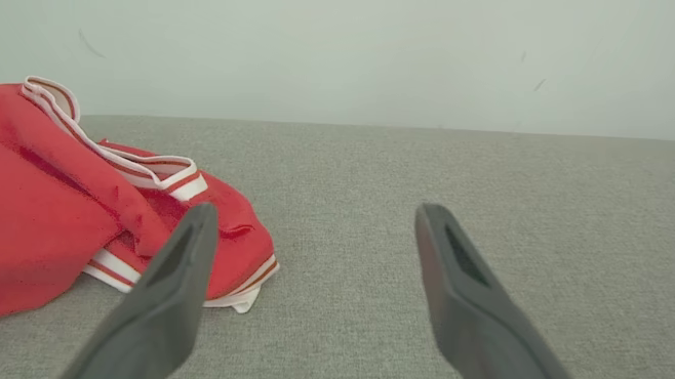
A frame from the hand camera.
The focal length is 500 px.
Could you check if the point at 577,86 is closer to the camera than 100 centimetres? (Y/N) Y
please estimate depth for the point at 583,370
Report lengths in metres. Roughly 0.26 metres.
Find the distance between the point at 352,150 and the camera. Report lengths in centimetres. 42 centimetres or so.
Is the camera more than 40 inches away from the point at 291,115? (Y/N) N
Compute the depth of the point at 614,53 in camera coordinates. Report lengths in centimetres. Roughly 64 centimetres from the viewpoint.
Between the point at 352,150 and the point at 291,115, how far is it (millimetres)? That's roughly 245 millimetres.
